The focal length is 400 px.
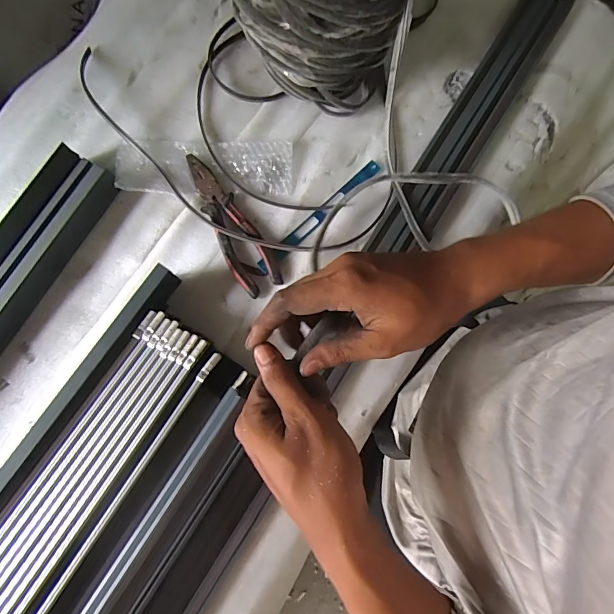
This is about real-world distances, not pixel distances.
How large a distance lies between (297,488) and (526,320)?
268mm

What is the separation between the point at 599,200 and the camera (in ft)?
1.08

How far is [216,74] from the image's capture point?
55.8 centimetres

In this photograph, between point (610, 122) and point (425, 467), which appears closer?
point (425, 467)

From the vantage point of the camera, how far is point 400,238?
0.52 metres

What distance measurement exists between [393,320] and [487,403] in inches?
4.10

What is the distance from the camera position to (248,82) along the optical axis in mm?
564

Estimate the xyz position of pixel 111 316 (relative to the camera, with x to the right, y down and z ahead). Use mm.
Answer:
(-248, 13, 511)

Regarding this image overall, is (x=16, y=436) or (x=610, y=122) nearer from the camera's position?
(x=16, y=436)

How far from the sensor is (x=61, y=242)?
0.52m

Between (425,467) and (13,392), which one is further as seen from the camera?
(13,392)

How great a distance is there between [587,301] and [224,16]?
1.975 feet

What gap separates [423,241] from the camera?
50.2 cm

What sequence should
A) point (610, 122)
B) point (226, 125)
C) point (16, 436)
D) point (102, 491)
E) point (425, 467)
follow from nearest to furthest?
point (425, 467)
point (102, 491)
point (16, 436)
point (226, 125)
point (610, 122)

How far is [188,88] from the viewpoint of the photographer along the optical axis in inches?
21.95

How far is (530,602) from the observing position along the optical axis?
250 mm

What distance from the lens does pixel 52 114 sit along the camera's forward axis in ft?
1.82

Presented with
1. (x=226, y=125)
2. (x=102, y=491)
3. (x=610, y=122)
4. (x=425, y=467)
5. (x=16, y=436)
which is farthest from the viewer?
(x=610, y=122)

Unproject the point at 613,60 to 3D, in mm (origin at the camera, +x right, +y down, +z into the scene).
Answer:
(452, -363, 593)

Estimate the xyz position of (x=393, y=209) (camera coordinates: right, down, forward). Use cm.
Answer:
(11.2, -12.6, 51.8)

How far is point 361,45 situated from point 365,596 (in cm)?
51.1

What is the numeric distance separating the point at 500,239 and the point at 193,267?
364 mm

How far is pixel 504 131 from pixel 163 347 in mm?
527
